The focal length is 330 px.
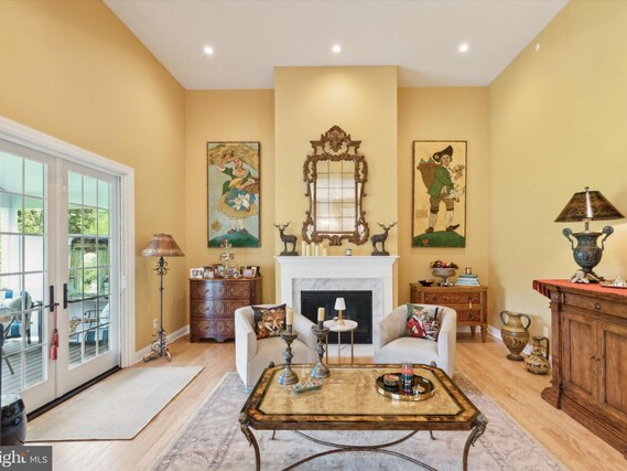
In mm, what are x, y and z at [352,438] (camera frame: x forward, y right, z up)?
(2516, 302, -1568)

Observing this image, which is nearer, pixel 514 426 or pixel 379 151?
pixel 514 426

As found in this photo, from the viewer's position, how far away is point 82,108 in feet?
11.2

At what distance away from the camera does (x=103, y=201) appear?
391cm

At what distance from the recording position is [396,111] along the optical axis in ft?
16.2

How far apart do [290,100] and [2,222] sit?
370 cm

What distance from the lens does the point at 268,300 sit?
5711 mm

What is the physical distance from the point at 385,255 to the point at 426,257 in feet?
3.61

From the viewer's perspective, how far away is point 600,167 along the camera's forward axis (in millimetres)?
3127

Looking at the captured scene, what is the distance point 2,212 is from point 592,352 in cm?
492

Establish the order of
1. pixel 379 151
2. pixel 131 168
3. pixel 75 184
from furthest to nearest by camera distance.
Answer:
pixel 379 151
pixel 131 168
pixel 75 184

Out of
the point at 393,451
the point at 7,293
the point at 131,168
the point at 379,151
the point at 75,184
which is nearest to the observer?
the point at 393,451

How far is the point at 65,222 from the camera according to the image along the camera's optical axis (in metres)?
3.33

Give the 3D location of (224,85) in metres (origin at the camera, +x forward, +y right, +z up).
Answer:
(5.63, -1.51, 2.55)

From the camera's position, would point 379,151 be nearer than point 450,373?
No

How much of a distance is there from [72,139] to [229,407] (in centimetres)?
298

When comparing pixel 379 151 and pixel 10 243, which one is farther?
pixel 379 151

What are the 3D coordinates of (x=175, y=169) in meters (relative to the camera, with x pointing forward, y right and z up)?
(5.42, -2.23, 1.07)

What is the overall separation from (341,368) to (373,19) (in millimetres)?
3968

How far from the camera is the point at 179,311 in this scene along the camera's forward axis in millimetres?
5465

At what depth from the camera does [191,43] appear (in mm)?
4480

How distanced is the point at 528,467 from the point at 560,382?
1122 mm

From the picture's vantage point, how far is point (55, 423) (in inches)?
111
